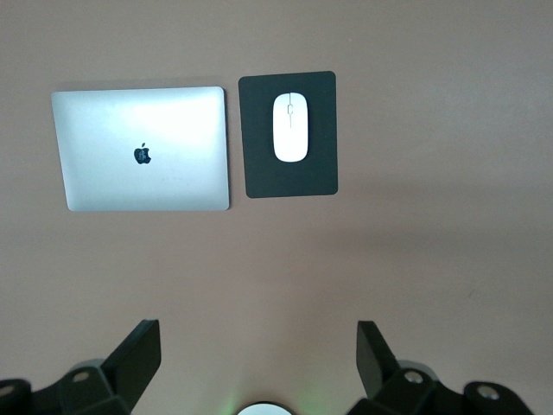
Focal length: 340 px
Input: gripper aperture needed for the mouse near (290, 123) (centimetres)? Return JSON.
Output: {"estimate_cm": 5.8}
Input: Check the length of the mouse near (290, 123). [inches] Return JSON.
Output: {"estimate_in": 4.5}
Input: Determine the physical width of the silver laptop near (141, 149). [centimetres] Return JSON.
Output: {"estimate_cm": 21.2}
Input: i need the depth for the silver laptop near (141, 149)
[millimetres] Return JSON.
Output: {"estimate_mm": 590}
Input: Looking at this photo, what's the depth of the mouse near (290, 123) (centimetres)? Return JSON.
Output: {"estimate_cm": 56.5}
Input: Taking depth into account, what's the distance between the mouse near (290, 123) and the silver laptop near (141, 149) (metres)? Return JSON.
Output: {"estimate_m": 0.267}
